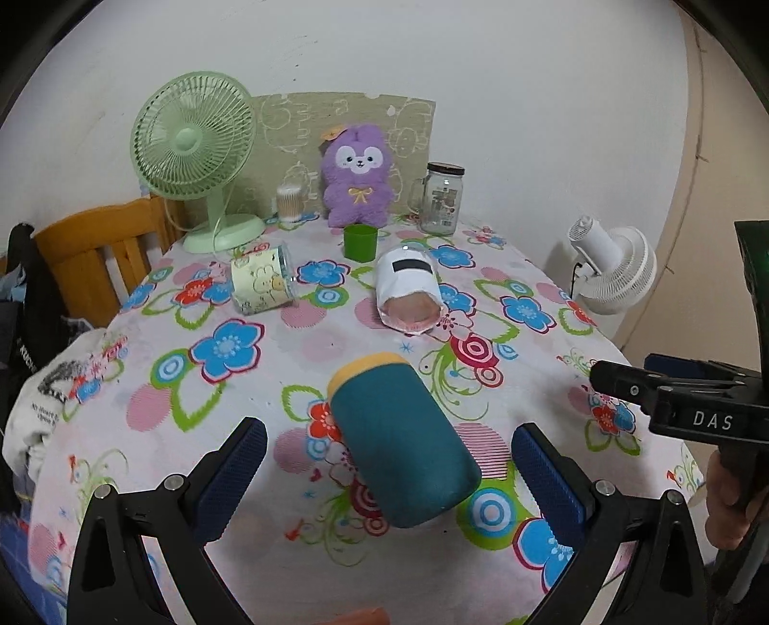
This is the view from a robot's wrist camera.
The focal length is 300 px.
> For a two-finger grasp, how wide is the small green cup? Answer in a sentence.
The small green cup has a width of 0.049 m.
> How far does the small green cup lie from the point of view of this shot? Answer in a sentence.
From the viewpoint of this photo, the small green cup is 0.407 m away.
> Need the closer of the light green desk fan at (193,133) and the white fan at (620,256) to the camera. Answer in a sentence.
In the comparison between the light green desk fan at (193,133) and the white fan at (620,256), the closer to the camera is the light green desk fan.
